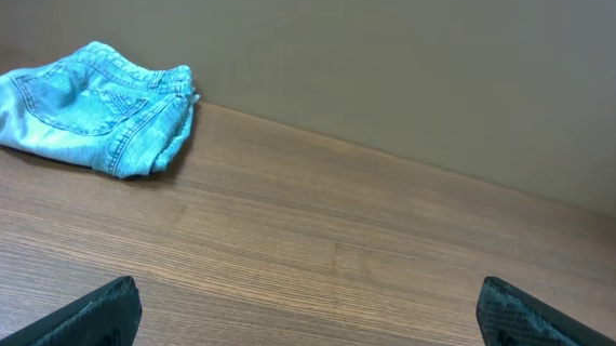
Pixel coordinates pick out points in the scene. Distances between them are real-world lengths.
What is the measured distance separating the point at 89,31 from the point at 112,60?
76 millimetres

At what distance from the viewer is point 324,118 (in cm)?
59.7

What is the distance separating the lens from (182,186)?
0.393 meters

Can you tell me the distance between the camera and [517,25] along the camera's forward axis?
505mm

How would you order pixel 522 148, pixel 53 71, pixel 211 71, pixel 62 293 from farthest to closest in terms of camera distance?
1. pixel 522 148
2. pixel 211 71
3. pixel 53 71
4. pixel 62 293

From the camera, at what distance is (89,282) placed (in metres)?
0.267

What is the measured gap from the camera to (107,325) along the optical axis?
8.2cm

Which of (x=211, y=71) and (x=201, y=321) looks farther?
(x=211, y=71)

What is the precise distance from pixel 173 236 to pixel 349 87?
1.194 feet

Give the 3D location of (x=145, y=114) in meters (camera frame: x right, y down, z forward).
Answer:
(-0.197, -0.072, 0.427)

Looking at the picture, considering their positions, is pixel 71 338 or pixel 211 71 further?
pixel 211 71

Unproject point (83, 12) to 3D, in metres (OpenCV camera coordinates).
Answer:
(-0.332, -0.238, 0.517)

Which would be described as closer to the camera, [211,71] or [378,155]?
[211,71]

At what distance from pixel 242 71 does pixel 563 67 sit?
50.4 centimetres

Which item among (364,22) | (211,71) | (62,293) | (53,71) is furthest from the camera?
(211,71)

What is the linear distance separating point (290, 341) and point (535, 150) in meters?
0.568

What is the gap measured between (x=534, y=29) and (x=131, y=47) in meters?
0.610

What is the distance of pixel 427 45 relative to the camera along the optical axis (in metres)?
0.527

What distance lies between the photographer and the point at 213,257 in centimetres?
32.3

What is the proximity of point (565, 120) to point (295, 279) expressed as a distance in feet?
1.805

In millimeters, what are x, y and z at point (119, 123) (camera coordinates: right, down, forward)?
(-213, -56, 396)

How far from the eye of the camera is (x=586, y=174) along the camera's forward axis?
64.2 cm

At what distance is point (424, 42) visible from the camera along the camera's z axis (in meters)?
0.524
